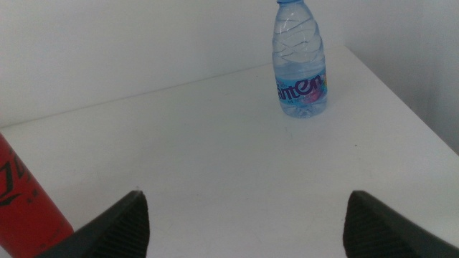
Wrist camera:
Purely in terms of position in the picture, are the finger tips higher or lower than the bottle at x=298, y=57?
lower
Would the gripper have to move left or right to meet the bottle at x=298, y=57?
right
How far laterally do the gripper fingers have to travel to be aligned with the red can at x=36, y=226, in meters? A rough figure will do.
left 0.17 m
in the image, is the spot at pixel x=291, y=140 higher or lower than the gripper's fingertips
higher
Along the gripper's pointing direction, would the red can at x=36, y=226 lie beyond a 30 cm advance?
nope
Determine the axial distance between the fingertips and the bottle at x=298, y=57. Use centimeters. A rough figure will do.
30 cm
